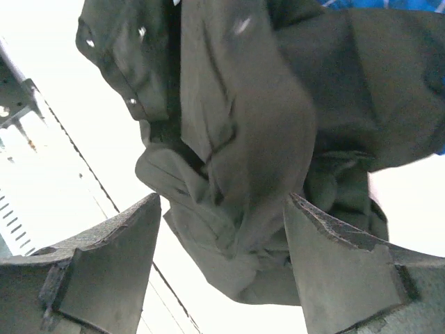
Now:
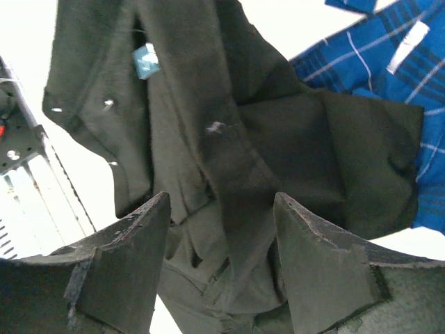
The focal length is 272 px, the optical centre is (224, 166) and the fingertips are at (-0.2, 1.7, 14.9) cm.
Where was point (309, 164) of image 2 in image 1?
[338, 87]
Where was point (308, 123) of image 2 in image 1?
[335, 43]
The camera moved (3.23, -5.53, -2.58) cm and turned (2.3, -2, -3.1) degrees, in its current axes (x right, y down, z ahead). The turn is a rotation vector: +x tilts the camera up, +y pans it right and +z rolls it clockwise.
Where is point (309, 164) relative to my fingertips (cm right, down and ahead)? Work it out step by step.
In image 1: (338, 87)
Lens distortion: small
Corrected for the turn = (338, 87) rotated by (-2.3, 2, 3.1) degrees = (352, 104)
Disparity in y = 104 − 164 = -60 px
Pixels from centre = 104 − 166 = -62 px
Depth = (focal length × move down − pixels from centre × move ahead) / disparity = (272 × (-5.53) − (-62) × (-2.58)) / (-60) = (-1504.16 − 159.96) / (-60) = -1664.12 / (-60) = 27.7 cm
Right of the camera = (x − centre x) × depth / focal length = (309 − 224) × 27.7 / 272 = 8.7 cm
Down from the camera = (y − centre y) × depth / focal length = (164 − 166) × 27.7 / 272 = -0.2 cm
Offset = (right, down, depth) − fingertips = (8.7, -0.2, 27.7) − (-0.2, 1.7, 14.9) = (8.9, -1.9, 12.8) cm
Would the fingertips close on that exact spot? no
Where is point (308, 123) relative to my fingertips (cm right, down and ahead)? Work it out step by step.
In image 1: (335, 43)
Lens distortion: small
Corrected for the turn = (335, 43) rotated by (-2.3, 2, 3.1) degrees = (350, 61)
Disparity in y = 61 − 123 = -62 px
Pixels from centre = 61 − 166 = -105 px
Depth = (focal length × move down − pixels from centre × move ahead) / disparity = (272 × (-5.53) − (-105) × (-2.58)) / (-62) = (-1504.16 − 270.9) / (-62) = -1775.06 / (-62) = 28.6 cm
Right of the camera = (x − centre x) × depth / focal length = (308 − 224) × 28.6 / 272 = 8.8 cm
Down from the camera = (y − centre y) × depth / focal length = (123 − 166) × 28.6 / 272 = -4.5 cm
Offset = (right, down, depth) − fingertips = (8.8, -4.5, 28.6) − (-0.2, 1.7, 14.9) = (9.0, -6.2, 13.7) cm
Would the fingertips close on that exact spot? no
